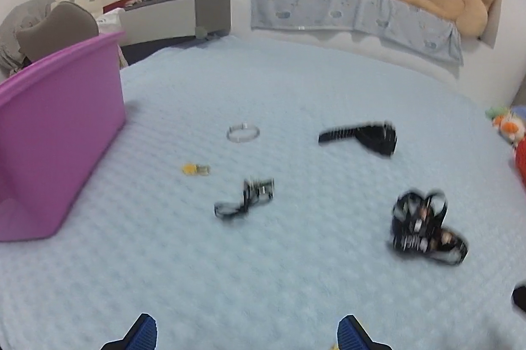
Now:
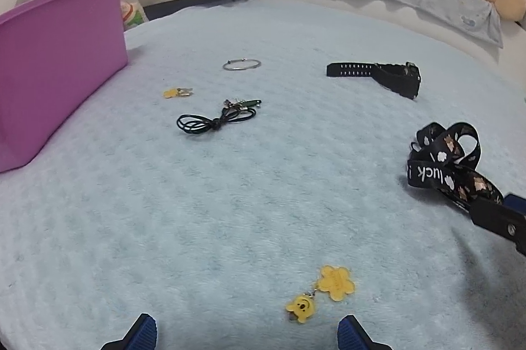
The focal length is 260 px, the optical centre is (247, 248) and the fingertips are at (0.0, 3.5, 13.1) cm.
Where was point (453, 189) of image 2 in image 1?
[426, 249]
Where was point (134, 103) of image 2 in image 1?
[155, 179]
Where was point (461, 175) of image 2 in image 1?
[431, 233]
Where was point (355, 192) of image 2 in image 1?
[358, 263]
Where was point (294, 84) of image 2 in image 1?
[293, 156]
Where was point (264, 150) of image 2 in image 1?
[287, 233]
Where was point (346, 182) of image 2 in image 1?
[351, 256]
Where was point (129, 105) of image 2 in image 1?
[151, 181]
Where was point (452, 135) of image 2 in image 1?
[426, 203]
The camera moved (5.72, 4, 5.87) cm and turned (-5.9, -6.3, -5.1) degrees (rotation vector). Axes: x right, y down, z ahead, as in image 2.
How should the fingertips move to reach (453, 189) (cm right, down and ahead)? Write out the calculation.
In image 1: (426, 249)
Lens distortion: too large to triangulate
Estimated depth ≈ 14.2 cm
Right of the camera ≈ 15.0 cm
Down from the camera ≈ -4.3 cm
From the fingertips = (right, down, depth) − fingertips = (15.0, -4.3, 14.2) − (0.0, 3.5, 13.1) = (15.0, -7.8, 1.1) cm
Between the fingers? no
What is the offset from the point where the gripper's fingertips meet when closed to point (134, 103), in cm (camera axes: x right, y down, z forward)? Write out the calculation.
In image 1: (155, 179)
Lens distortion: too large to triangulate
Estimated depth ≈ 24.7 cm
Right of the camera ≈ -13.2 cm
Down from the camera ≈ -16.9 cm
From the fingertips = (right, down, depth) − fingertips = (-13.2, -16.9, 24.7) − (0.0, 3.5, 13.1) = (-13.2, -20.4, 11.6) cm
Between the fingers? no
